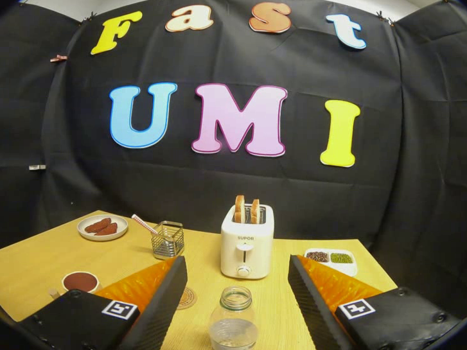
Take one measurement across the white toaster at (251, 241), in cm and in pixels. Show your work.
Physical size ≈ 11.4 cm
Edges: (221, 241), (272, 241)
Apparent size = 272 − 221 = 51 px
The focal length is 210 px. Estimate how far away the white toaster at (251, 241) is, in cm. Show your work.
Distance from the camera = focal length × physical size ÷ apparent size = 210 × 11.4 ÷ 51 = 46.9 cm
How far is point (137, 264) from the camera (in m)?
0.474
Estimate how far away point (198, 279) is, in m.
0.436
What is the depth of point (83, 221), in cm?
63.5
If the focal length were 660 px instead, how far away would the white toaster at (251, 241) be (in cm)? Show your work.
Distance from the camera = focal length × physical size ÷ apparent size = 660 × 11.4 ÷ 51 = 147.5 cm
